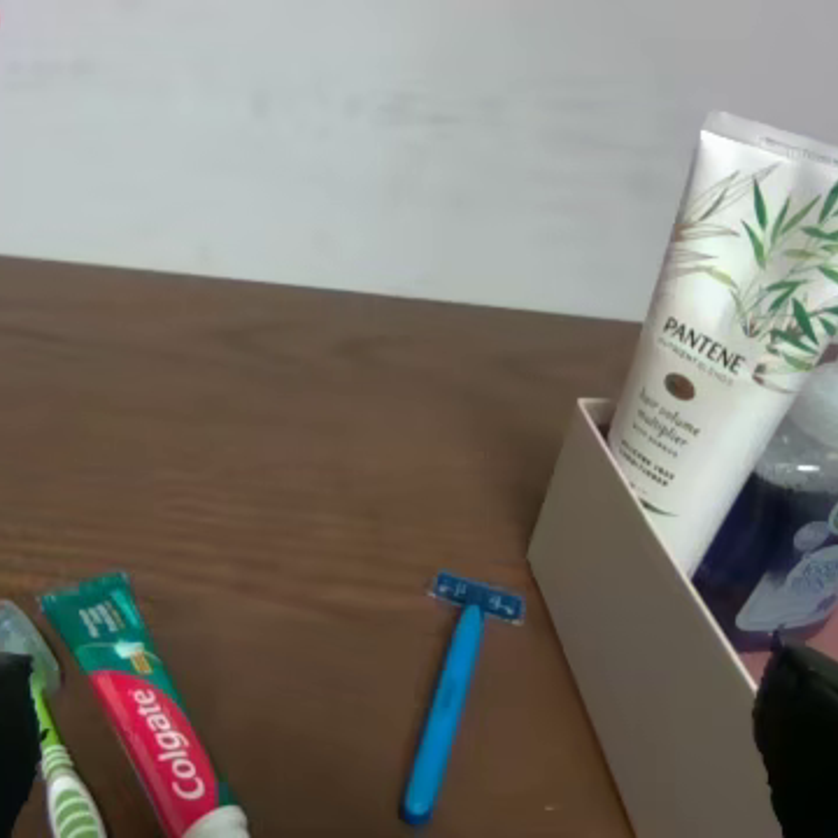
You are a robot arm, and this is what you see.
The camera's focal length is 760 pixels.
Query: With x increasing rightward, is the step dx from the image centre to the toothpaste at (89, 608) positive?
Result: no
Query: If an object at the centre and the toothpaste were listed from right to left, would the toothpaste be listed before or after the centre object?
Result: after
